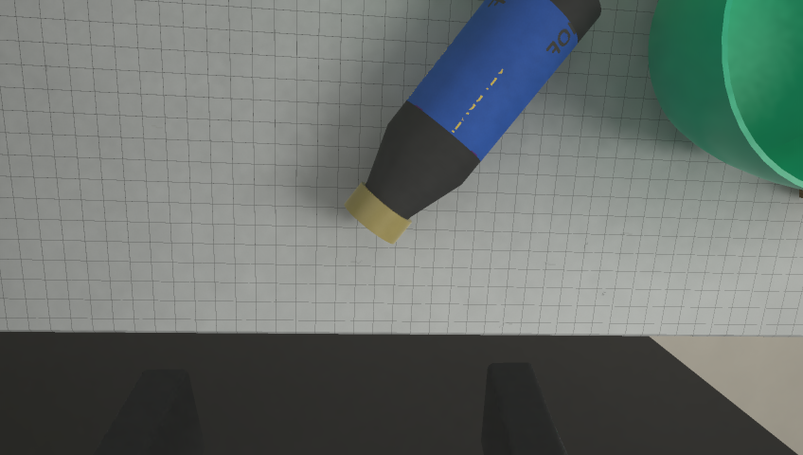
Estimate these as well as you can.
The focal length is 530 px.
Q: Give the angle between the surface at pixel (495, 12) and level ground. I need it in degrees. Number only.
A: 49
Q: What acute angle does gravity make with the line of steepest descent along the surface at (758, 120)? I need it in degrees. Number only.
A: 90
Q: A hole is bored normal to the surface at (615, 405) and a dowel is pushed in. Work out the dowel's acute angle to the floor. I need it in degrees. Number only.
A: 0
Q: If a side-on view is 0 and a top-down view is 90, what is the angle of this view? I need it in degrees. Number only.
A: 76
